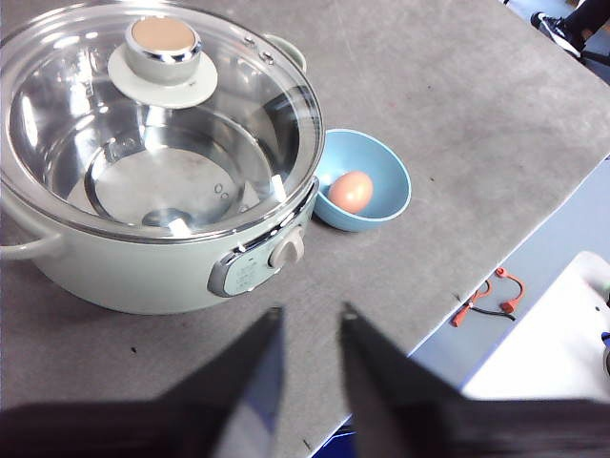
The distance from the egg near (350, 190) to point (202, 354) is 220mm.
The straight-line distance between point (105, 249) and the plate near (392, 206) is 276mm.
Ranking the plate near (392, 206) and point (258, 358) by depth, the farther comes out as the plate near (392, 206).
